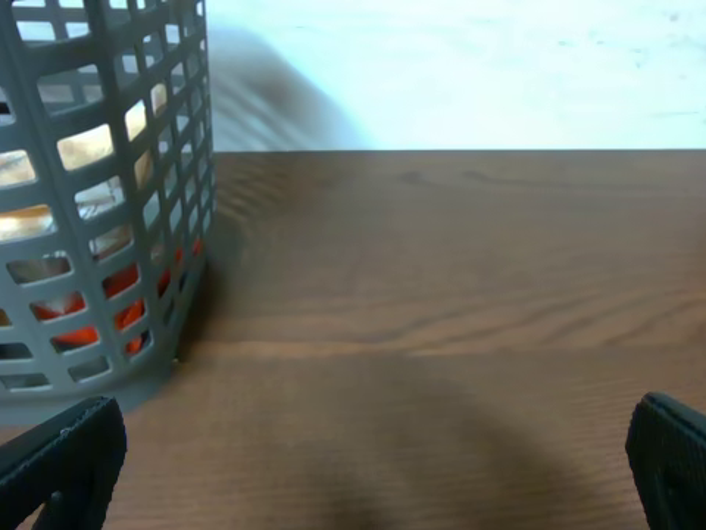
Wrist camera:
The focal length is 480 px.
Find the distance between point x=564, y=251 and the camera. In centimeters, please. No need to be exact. 42 centimeters
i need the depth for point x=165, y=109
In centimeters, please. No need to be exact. 25 centimeters
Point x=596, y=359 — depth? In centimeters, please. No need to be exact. 32 centimeters
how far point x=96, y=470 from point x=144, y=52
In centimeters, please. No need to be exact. 21 centimeters
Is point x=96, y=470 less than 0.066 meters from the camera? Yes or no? no
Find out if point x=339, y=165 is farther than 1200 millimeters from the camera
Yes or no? no
